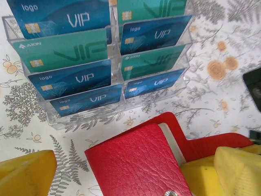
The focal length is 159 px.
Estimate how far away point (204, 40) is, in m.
0.305
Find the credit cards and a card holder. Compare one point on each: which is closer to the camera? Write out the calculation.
Credit cards: pixel (73, 78), depth ≈ 17.9 cm
Card holder: pixel (138, 163), depth ≈ 11.7 cm
Depths: 11.7 < 17.9
Closer to the camera: card holder
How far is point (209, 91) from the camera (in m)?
0.285
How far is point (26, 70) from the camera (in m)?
0.161
